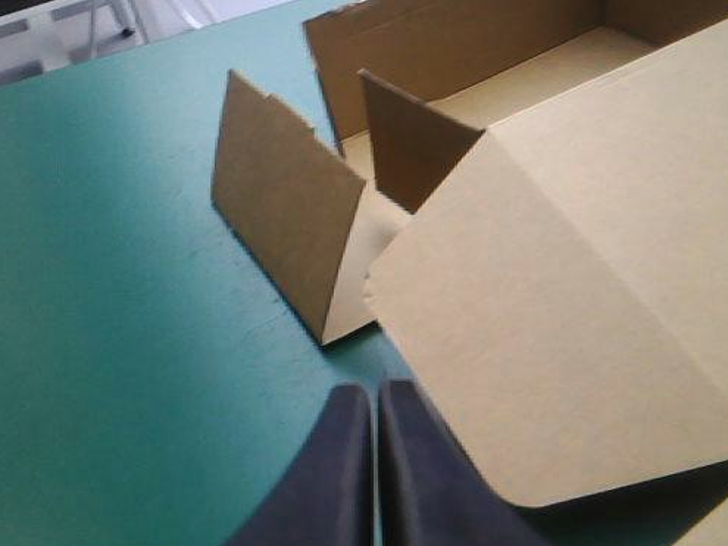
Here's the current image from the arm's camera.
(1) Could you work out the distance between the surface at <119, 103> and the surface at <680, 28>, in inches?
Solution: It's about 18.6 inches.
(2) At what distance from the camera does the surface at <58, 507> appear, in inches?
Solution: About 14.1 inches from the camera.
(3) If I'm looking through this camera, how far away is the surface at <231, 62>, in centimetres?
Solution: The camera is 68.4 centimetres from the surface at <231, 62>.
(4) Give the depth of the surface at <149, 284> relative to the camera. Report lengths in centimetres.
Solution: I'd estimate 46.7 centimetres.
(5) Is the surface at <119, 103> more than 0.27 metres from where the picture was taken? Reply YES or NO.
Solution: YES
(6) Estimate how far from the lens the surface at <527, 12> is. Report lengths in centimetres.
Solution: Roughly 56.1 centimetres.
